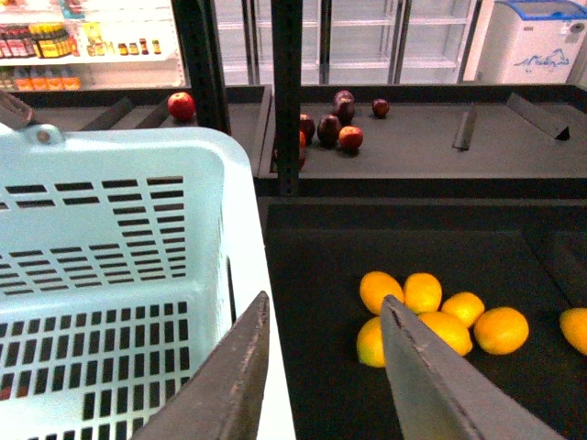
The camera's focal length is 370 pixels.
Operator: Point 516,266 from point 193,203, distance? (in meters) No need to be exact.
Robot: ~0.67 m
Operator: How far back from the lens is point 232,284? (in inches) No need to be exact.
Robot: ~8 in
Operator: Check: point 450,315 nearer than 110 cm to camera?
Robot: Yes
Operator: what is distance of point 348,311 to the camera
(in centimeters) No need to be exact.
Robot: ~63 cm
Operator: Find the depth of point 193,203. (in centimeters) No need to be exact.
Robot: ~29 cm
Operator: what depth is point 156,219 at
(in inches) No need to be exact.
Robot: ~12 in
